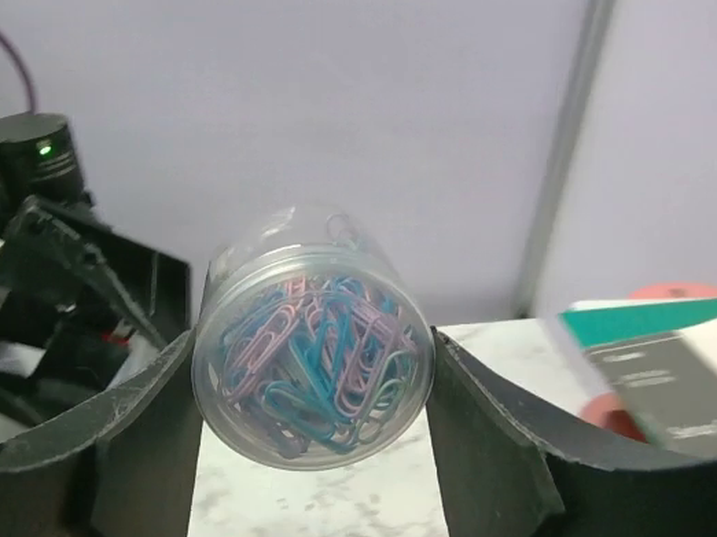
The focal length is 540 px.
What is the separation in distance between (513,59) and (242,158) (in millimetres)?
445

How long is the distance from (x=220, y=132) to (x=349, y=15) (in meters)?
0.257

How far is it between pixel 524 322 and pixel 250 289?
1.011 metres

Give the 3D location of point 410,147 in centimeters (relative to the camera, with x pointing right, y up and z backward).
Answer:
(8.3, 19.8, -89.0)

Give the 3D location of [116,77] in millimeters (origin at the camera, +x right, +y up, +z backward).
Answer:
(-350, 276, -752)

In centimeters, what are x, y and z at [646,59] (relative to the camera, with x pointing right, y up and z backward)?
(37.9, 27.6, -73.0)

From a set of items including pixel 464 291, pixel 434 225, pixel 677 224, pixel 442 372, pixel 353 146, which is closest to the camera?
pixel 442 372

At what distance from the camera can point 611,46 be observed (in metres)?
0.795

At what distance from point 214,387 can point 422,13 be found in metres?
0.760

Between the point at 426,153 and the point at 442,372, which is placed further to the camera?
the point at 426,153

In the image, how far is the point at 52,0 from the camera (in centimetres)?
68.3

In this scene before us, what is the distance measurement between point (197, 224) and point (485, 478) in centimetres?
87.6

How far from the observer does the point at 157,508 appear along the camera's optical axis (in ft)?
0.320

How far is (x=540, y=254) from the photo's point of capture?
1037 mm

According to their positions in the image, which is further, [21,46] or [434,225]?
[434,225]

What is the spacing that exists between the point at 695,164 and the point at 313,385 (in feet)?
2.266

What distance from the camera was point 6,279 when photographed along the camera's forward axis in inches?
11.62

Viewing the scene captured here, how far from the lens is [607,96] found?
81.5 cm

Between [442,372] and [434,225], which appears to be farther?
[434,225]

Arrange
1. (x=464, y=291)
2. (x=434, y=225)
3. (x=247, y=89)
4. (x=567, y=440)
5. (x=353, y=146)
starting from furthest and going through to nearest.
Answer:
(x=464, y=291) → (x=434, y=225) → (x=353, y=146) → (x=247, y=89) → (x=567, y=440)

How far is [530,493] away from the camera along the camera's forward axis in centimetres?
7.5

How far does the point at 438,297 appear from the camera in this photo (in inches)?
42.88

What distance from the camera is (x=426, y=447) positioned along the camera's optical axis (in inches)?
32.52
